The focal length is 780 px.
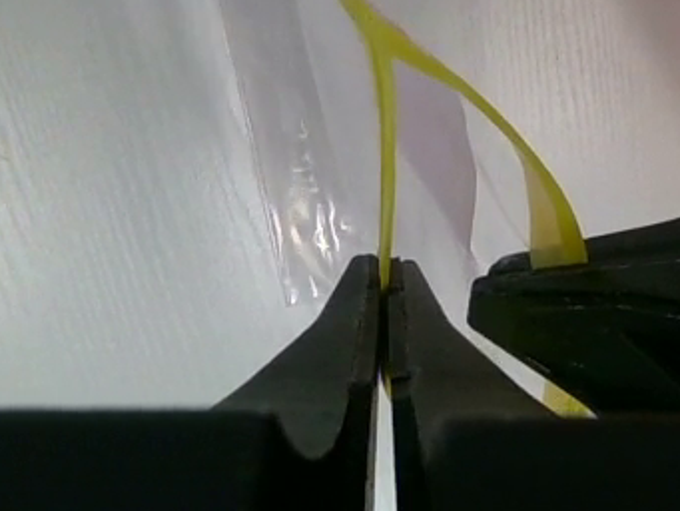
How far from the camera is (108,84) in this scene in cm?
23.6

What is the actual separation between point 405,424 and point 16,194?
7.81 inches

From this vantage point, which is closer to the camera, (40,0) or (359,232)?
(40,0)

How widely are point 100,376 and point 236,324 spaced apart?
0.154 ft

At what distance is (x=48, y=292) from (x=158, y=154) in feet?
0.18

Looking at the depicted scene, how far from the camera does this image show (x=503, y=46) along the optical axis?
26.2cm

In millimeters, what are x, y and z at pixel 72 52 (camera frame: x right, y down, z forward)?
(-78, -60, 230)

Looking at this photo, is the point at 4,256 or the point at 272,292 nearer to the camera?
the point at 4,256

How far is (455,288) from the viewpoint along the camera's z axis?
29.1 cm

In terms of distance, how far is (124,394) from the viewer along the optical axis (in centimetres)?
27.3

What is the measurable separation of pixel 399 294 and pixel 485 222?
168 mm

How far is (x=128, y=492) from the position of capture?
0.108 ft

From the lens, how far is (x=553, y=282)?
0.14 m

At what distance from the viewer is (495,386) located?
87 millimetres

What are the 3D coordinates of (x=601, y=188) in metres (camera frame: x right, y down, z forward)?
(0.101, -0.026, 0.293)

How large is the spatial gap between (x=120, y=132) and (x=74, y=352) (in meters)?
0.07

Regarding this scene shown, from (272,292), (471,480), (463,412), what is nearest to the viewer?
(471,480)

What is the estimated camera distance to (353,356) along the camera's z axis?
0.318ft

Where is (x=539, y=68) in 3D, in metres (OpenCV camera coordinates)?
(0.071, -0.067, 0.269)

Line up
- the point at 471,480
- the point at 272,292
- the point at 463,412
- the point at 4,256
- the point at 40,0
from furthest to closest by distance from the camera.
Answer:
the point at 272,292 → the point at 4,256 → the point at 40,0 → the point at 463,412 → the point at 471,480

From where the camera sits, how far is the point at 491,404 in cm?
8.1

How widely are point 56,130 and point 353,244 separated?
103 mm

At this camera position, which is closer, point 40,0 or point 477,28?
point 40,0
